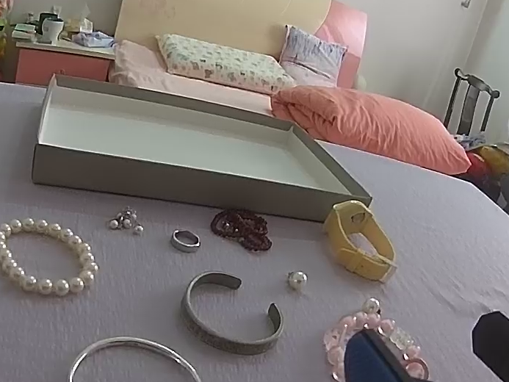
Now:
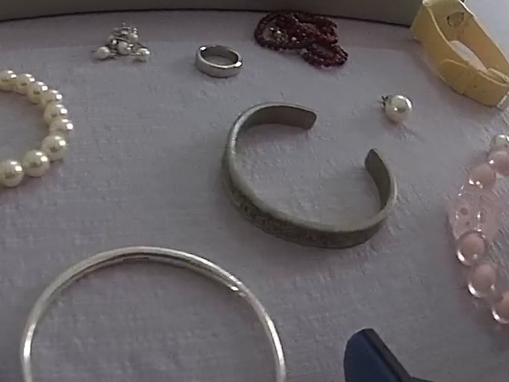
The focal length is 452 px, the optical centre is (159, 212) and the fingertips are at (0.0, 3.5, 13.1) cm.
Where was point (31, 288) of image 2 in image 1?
[72, 352]
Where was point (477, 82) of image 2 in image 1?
[363, 264]
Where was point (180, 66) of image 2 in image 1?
[161, 241]
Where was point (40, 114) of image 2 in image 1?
[76, 257]
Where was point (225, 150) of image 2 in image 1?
[184, 296]
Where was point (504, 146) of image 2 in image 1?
[370, 306]
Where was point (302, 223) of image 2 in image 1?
[224, 337]
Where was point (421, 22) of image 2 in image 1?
[330, 220]
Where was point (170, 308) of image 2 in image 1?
[148, 372]
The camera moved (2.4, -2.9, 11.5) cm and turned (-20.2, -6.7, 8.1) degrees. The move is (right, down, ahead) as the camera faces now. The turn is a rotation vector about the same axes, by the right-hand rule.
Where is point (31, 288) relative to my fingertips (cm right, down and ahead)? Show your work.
Match in image 1: (72, 352)
Lens distortion: small
Without the rotation = (72, 352) rotated by (20.2, 6.7, -8.1) degrees = (137, 194)
Shift in x = 137 - 31 = 106 px
Pixels from centre = 137 - 159 = -22 px
Depth = (focal length * move right - pixels from centre * move ahead) / shift = (452 * 2.4 - (-22) * 11.5) / 106 = (1084.8 - (-253)) / 106 = 1337.8 / 106 = 12.6 cm
Right of the camera ≈ -3.7 cm
Down from the camera ≈ 2.2 cm
Offset = (right, down, depth) - fingertips = (-3.7, 2.2, 12.6) - (0.0, 3.5, 13.1) = (-3.7, -1.3, -0.5) cm
Between the fingers? maybe
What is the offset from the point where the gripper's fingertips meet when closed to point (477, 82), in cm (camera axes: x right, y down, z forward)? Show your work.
Match in image 1: (363, 264)
Lens distortion: too large to triangulate
Estimated depth ≈ 20.4 cm
Right of the camera ≈ 18.2 cm
Down from the camera ≈ -7.4 cm
Offset = (right, down, depth) - fingertips = (18.2, -7.4, 20.4) - (0.0, 3.5, 13.1) = (18.2, -10.9, 7.3) cm
Between the fingers? no
